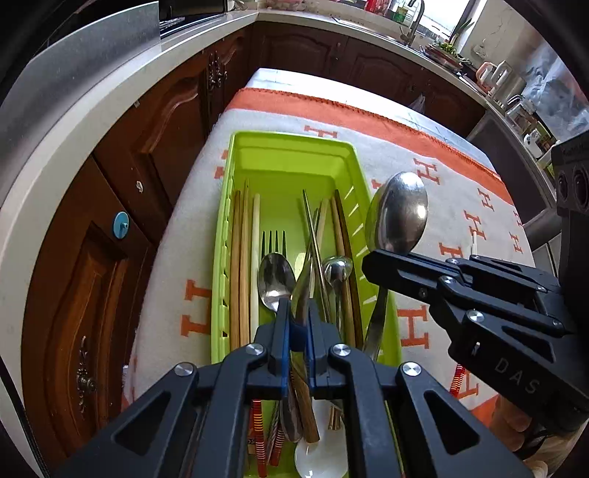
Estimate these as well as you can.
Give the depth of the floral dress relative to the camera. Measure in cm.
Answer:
no floral dress in view
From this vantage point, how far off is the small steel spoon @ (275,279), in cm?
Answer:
16.8
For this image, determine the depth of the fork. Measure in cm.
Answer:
18.9
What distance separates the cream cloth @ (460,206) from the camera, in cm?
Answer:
27.8
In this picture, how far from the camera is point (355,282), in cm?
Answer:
18.3
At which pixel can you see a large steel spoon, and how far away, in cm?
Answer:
(399,213), 11.5 cm
